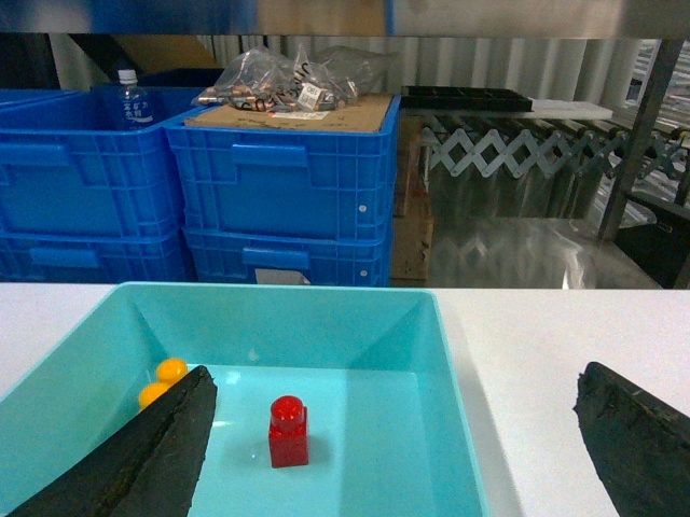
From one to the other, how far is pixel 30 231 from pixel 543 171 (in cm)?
144.9

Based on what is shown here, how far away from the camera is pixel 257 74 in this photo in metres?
0.772

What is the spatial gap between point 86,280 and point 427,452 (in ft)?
1.925

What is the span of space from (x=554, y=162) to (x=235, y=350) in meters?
1.404

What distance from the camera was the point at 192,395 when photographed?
0.084m

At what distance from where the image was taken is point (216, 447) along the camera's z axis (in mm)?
377

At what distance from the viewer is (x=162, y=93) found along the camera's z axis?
0.928 metres

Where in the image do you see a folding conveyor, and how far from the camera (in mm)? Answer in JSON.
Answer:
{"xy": [507, 151], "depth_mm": 1473}

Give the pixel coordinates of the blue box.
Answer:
(281, 293)

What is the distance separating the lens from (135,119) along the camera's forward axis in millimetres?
877

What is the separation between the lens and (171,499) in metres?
0.081

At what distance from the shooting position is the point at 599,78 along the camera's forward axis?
1.948m

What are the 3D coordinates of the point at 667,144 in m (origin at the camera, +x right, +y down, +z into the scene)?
(1.085, -0.428, 1.474)

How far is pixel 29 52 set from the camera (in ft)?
3.900

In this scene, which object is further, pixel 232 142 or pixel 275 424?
pixel 232 142

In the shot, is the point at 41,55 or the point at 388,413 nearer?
the point at 388,413

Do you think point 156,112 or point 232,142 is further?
point 156,112

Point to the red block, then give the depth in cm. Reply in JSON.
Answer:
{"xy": [288, 434], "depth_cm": 34.6}

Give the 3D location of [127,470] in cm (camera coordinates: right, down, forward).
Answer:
(-3.4, 3.1, 6.7)

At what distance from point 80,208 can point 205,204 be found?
17.5cm
